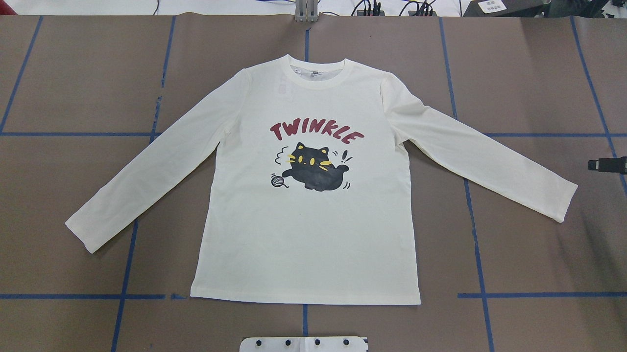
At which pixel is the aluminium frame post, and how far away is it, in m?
(306, 11), 0.989 m
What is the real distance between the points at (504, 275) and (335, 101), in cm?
59.2
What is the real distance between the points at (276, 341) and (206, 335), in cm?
15.1
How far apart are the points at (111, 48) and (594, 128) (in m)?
1.359
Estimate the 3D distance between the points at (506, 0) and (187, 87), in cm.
105.3
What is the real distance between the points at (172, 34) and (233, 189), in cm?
53.1
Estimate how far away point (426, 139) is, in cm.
89.6
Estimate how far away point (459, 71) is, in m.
0.979
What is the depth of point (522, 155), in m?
0.884
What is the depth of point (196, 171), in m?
0.858
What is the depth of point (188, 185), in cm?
84.9
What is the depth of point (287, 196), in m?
0.834
